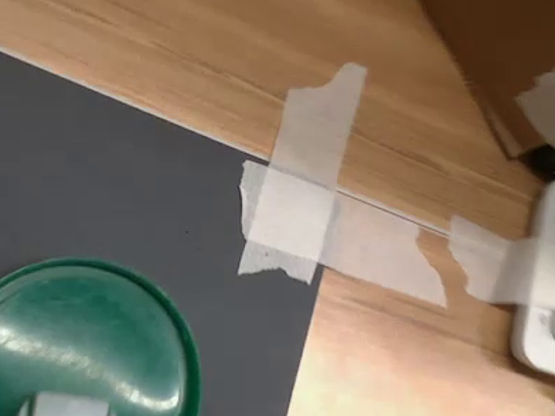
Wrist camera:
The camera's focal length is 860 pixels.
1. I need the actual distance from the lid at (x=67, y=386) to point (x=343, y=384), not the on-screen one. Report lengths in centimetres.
10.9 centimetres
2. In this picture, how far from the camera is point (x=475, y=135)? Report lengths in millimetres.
385 millimetres
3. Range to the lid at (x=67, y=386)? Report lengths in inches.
11.3 inches
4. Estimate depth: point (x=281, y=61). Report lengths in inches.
13.8 inches
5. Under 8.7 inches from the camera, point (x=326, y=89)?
no
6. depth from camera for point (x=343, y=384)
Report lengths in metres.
0.335 metres
